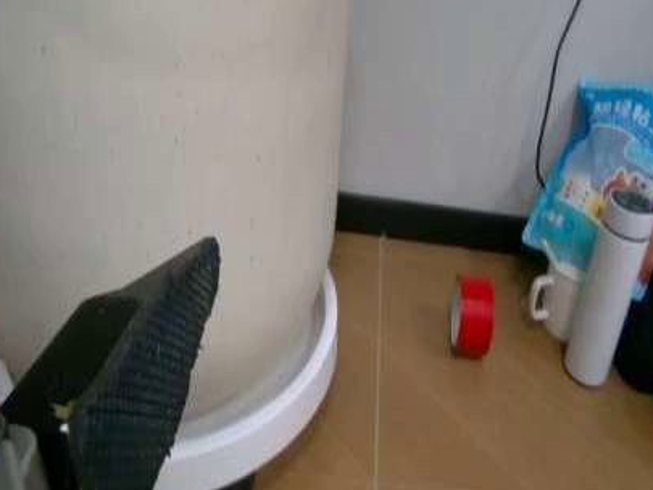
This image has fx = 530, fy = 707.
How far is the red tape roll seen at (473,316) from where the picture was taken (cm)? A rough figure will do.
72
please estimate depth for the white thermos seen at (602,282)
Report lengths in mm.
676
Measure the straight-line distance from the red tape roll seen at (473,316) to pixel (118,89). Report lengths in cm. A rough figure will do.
52
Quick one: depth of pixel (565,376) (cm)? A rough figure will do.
75
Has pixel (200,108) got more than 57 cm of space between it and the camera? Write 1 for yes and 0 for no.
0
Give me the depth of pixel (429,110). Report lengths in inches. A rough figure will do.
35
